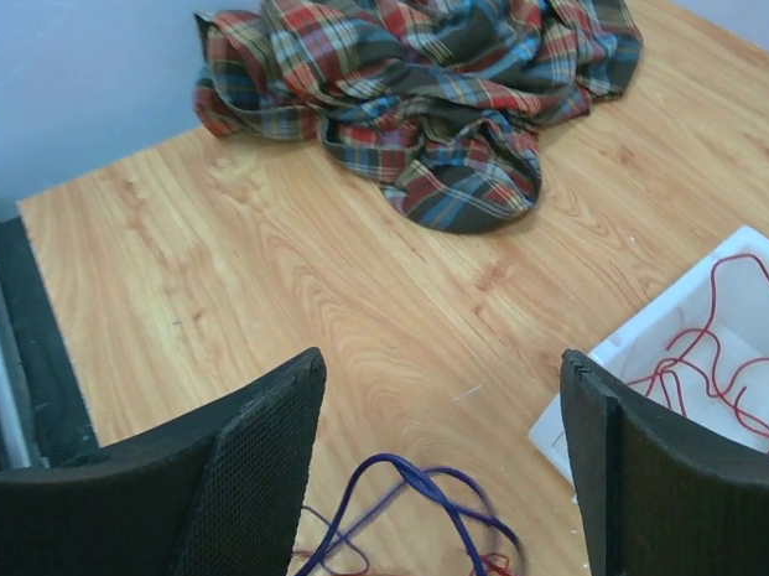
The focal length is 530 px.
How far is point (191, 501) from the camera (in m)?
0.07
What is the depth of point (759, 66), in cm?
55.1
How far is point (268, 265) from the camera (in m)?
0.42
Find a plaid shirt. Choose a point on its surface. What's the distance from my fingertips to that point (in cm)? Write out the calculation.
Where the fingertips would meet: pixel (443, 364), depth ≈ 14.9 cm
Plaid shirt: pixel (424, 83), depth ≈ 42.8 cm
Ahead = object depth - fingertip depth = 42.8 - 14.9 = 27.9 cm
Right of the fingertips ≈ -2.7 cm
Down from the fingertips ≈ -18.9 cm
Straight-line distance = √(ahead² + right² + down²) = √(27.9² + (-2.7)² + (-18.9)²) = 33.8 cm
